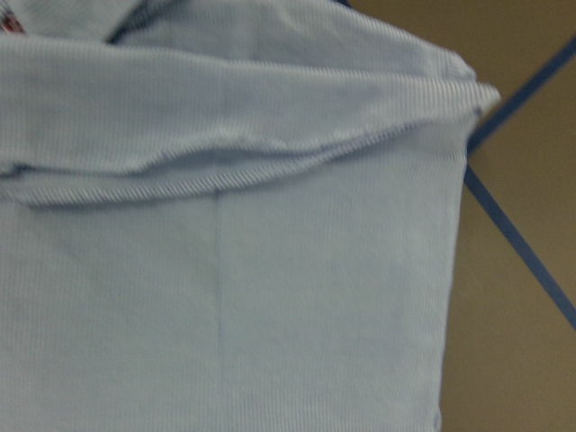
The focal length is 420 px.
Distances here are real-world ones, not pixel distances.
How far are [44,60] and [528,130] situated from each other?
0.997 ft

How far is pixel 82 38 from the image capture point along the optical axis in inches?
9.29

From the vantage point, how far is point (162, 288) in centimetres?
25.7

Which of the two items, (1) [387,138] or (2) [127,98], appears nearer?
(2) [127,98]

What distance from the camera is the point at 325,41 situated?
0.255 metres

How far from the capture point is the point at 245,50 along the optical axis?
249 mm

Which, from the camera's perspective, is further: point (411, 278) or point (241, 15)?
point (411, 278)

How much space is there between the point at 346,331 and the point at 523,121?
18.5 cm

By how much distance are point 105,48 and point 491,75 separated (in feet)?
0.791

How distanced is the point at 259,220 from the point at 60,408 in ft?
0.550

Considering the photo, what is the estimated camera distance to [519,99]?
0.915ft

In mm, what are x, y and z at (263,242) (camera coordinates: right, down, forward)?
(-16, 18, 262)

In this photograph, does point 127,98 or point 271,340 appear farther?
point 271,340

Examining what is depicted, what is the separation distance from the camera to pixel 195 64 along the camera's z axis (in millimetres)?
243

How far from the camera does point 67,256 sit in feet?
0.810

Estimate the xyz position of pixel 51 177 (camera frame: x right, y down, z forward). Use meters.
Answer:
(-0.138, -0.021, 0.241)

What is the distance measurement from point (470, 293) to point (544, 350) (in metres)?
0.074

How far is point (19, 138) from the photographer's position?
23.5 cm

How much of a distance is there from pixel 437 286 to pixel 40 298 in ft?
0.825

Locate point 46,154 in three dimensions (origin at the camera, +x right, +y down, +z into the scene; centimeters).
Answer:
(-13.9, -3.5, 23.9)

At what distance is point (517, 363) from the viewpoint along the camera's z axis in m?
0.296
